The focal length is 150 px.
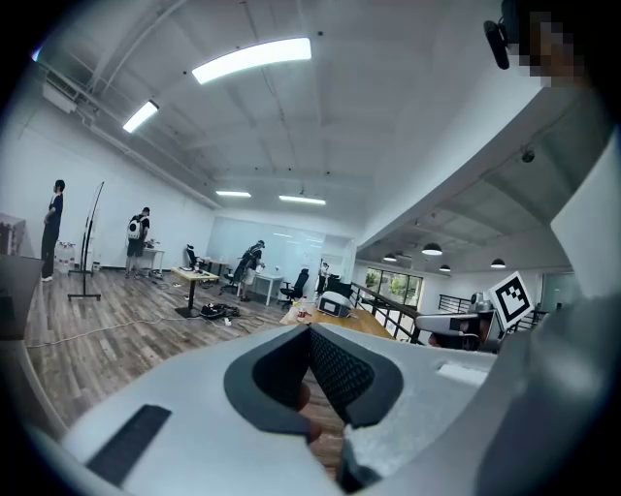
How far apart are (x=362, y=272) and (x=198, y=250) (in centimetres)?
688.6

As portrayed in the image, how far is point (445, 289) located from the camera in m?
5.791

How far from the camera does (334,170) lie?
11.490ft

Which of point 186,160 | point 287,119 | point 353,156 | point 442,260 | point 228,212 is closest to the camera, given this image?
point 287,119

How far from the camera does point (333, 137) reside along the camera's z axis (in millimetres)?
2481

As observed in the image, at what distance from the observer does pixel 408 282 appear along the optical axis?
6.130m

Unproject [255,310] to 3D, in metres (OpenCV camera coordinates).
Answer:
(-1.252, 1.390, 3.093)

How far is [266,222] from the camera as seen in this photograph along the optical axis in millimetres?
4884

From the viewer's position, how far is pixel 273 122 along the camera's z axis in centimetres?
228.3

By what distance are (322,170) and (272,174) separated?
1470 mm

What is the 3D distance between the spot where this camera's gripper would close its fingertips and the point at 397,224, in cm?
248.4

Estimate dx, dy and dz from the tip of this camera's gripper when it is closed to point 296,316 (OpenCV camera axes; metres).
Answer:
(-0.132, 0.526, 1.094)

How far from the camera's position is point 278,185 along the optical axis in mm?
4487

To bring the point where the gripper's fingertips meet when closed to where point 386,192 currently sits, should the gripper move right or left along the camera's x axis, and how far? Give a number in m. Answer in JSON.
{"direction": "right", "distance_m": 1.417}

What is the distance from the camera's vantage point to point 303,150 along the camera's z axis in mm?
2995

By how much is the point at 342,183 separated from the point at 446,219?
3.449 meters

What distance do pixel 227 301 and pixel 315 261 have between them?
2700 millimetres

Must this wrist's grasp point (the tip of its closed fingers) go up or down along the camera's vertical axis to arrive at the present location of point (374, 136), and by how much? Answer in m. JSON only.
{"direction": "up", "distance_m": 2.205}

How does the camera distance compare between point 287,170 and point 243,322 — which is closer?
point 243,322

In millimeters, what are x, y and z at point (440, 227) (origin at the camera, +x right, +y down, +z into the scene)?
(4500, -787, 4123)

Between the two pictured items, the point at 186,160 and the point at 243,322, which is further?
the point at 186,160

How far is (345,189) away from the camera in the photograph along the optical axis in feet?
13.041

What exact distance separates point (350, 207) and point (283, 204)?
226.5 cm

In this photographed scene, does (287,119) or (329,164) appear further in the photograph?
(329,164)

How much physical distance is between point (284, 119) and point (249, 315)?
392.0 centimetres

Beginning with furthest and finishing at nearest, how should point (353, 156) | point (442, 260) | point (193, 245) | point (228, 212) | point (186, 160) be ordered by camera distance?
point (442, 260), point (228, 212), point (193, 245), point (186, 160), point (353, 156)

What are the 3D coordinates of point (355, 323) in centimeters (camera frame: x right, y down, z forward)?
(46.6, 76.6, 140.0)
